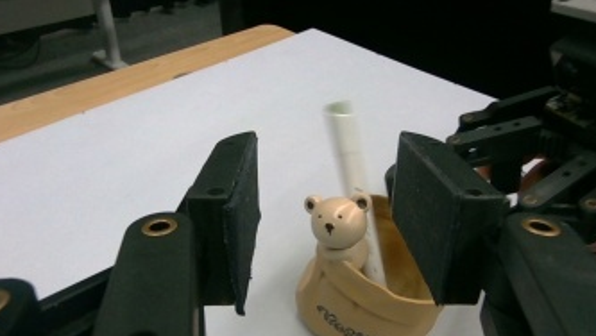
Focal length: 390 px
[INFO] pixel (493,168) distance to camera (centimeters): 22.4
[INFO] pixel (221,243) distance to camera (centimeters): 8.0
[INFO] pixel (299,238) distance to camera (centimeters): 30.3
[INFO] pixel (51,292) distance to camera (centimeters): 24.7
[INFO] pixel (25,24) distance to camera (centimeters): 149.6
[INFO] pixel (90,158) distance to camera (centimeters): 35.2
